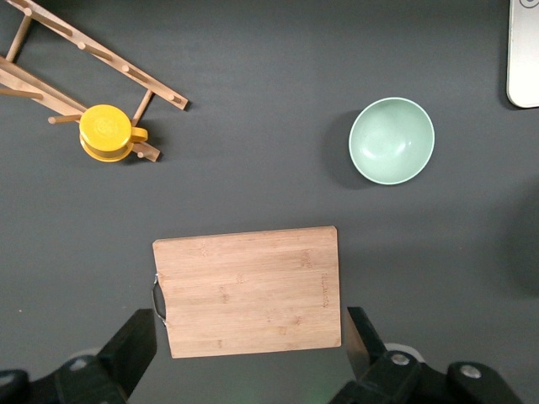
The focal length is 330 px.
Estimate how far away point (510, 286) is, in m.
0.619
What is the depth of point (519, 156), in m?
0.570
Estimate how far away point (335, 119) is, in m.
0.559
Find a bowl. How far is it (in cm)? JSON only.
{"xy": [392, 134], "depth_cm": 55.2}
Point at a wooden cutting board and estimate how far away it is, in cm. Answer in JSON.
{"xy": [244, 292], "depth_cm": 60.7}
